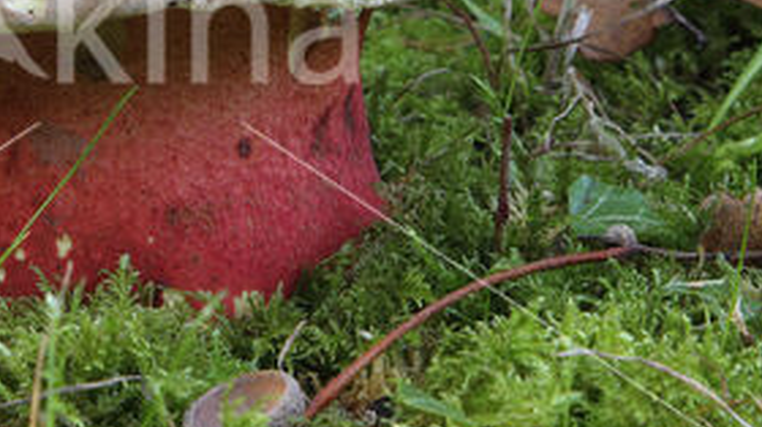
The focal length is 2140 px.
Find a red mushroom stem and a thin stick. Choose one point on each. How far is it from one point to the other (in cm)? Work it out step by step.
Red mushroom stem: pixel (164, 153), depth ≈ 32.8 cm
Thin stick: pixel (453, 300), depth ≈ 31.7 cm
Gap in the image plane ≈ 4.7 cm
Depth gap = 32.8 − 31.7 = 1.1 cm
Straight-line distance = √(gap in the image plane² + depth gap²) = √(4.7² + 1.1²) = 4.8 cm
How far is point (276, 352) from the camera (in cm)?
32.5
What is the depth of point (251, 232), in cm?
33.2
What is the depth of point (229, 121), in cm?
33.0
